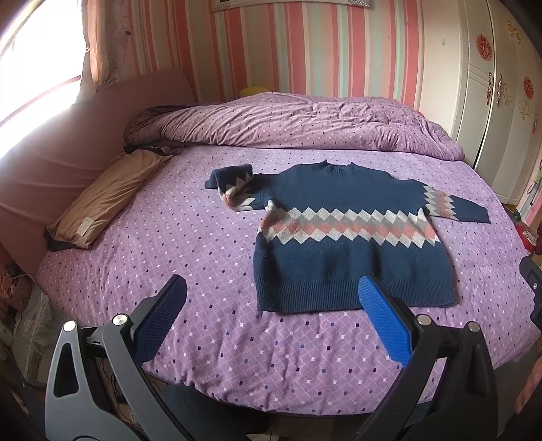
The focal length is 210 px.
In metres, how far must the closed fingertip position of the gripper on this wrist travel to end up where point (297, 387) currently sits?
0.336

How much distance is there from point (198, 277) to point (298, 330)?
279 mm

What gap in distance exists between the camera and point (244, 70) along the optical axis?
1.535m

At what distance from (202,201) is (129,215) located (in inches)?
13.00

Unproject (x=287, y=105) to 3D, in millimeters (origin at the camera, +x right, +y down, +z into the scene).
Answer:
(89, -609, 1024)

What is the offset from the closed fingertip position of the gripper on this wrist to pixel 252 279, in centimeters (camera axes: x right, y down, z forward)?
(-4.5, 11.5, 36.3)

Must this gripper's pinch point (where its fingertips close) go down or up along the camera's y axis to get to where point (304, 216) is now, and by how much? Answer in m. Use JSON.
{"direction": "up", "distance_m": 0.039}

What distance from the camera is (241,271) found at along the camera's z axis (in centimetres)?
51.4

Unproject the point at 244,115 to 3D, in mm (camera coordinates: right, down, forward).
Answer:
(-140, -532, 992)

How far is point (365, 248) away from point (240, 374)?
16.68 inches

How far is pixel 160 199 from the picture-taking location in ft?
2.559

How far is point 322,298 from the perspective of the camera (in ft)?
1.417

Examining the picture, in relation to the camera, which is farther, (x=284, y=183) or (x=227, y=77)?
(x=227, y=77)

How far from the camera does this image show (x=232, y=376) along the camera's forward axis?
31.9 cm

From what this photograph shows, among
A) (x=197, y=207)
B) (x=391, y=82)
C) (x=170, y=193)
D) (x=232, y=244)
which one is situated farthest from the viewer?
(x=391, y=82)

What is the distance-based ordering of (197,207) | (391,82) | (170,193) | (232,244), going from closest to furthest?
1. (232,244)
2. (197,207)
3. (170,193)
4. (391,82)

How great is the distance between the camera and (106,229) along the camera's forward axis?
0.659 meters

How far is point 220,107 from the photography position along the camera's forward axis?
1.042 metres

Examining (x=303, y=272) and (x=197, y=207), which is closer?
(x=303, y=272)

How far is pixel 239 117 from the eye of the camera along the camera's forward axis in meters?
0.988

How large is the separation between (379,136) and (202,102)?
157.0 centimetres

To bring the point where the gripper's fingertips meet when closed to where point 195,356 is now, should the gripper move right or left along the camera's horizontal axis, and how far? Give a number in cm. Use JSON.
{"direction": "left", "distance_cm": 15.6}

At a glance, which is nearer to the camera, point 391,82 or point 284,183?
point 284,183

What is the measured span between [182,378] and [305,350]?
26.4 centimetres

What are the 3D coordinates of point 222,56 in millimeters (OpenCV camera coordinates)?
(-435, -1455, 1440)

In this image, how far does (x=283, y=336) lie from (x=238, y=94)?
6.410 ft

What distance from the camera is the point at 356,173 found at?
777 mm
